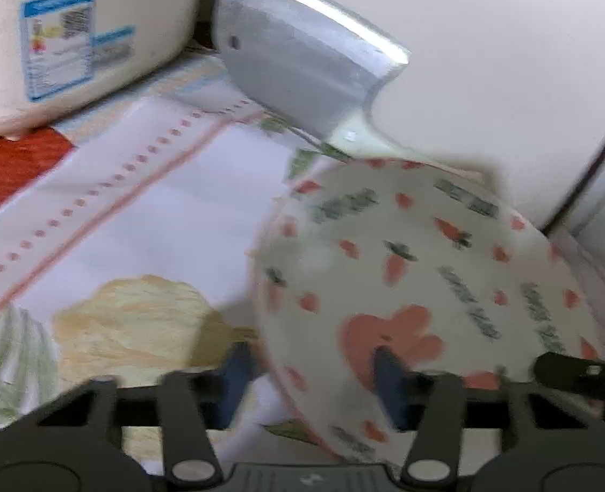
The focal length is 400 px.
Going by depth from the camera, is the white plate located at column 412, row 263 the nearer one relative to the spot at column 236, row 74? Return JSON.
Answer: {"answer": true}
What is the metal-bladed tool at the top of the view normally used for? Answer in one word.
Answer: Cooking
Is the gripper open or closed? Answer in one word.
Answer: Open
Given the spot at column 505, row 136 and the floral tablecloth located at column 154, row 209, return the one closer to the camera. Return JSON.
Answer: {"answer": "floral tablecloth located at column 154, row 209"}
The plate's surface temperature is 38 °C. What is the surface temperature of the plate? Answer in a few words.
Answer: 38 °C
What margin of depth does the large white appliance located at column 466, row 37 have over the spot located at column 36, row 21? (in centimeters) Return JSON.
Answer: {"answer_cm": 7}
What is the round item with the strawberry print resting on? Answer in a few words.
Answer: A patterned tablecloth
